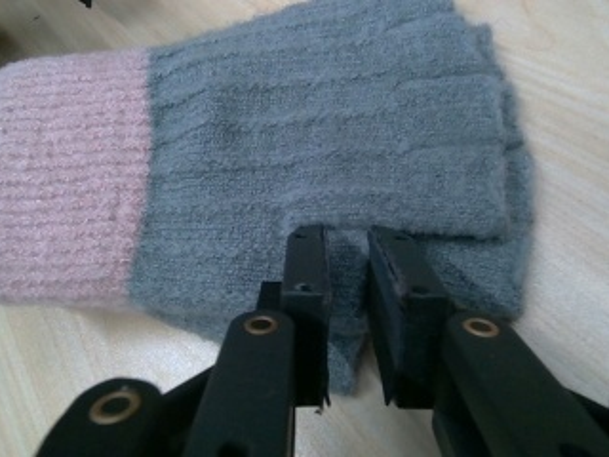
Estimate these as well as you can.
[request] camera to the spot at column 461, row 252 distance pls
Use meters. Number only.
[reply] 0.093
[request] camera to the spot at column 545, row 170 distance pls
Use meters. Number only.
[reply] 0.119
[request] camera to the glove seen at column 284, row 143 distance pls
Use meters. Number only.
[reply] 0.102
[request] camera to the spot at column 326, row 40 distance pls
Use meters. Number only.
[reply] 0.119
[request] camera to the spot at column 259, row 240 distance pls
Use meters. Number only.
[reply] 0.094
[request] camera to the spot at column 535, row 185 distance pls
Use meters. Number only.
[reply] 0.115
